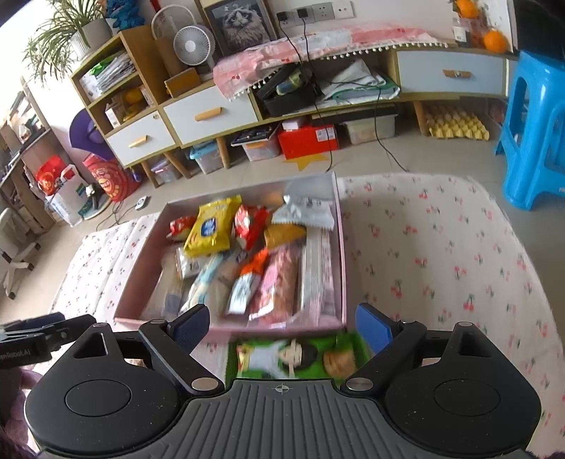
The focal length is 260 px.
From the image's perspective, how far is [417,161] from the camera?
83.6cm

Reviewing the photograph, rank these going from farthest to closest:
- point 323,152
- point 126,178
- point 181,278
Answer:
point 126,178, point 323,152, point 181,278

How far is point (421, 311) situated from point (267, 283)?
14.8cm

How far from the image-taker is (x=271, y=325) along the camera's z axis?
21.8 centimetres

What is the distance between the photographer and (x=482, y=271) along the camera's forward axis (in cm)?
21.4

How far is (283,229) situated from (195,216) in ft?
0.450

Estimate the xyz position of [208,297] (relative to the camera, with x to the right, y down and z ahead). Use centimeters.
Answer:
(-7.8, 5.5, 26.1)

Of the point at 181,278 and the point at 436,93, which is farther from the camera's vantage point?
the point at 436,93

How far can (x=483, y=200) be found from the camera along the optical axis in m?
0.268

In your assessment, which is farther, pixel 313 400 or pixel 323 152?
pixel 323 152

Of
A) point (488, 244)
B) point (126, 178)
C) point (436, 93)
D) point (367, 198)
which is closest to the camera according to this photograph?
point (488, 244)

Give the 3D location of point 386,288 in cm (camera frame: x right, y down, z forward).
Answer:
(10.1, 4.4, 24.2)

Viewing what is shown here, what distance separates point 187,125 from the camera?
3.185 feet

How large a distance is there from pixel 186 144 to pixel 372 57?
34.11 inches

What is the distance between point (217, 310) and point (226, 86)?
2.859 feet

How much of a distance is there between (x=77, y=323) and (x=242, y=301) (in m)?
0.156

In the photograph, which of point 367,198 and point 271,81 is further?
point 271,81

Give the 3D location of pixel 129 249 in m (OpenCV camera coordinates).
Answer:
(-0.272, 0.009, 0.408)

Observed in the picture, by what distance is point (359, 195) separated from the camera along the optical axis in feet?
1.100

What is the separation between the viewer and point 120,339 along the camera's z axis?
0.248 ft

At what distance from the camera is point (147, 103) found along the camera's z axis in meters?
1.026

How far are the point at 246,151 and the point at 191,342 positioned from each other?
1.094 meters

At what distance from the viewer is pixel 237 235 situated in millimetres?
301
